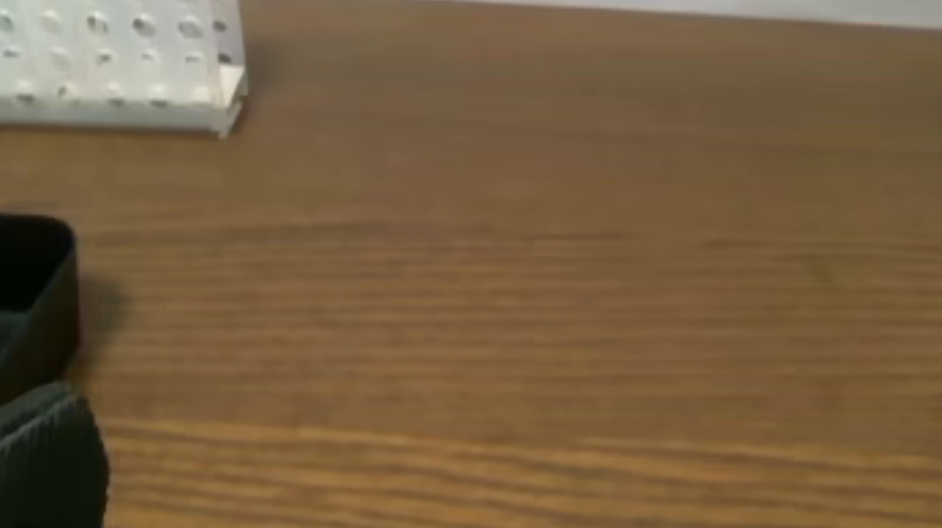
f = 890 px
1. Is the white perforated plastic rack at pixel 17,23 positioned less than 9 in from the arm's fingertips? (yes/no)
No
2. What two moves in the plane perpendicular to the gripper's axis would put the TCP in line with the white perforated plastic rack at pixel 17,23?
Left by 10.2 in, down by 2.7 in
